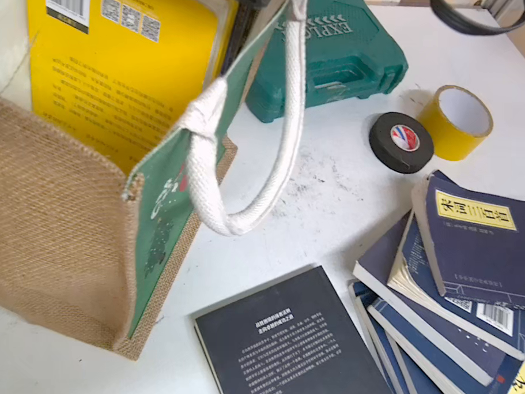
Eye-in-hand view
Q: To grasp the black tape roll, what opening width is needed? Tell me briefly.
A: I'd say 8.4 centimeters.
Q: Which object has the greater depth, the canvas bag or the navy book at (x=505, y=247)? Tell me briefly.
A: That would be the navy book.
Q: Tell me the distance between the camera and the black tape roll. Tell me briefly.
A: 51.3 centimeters.
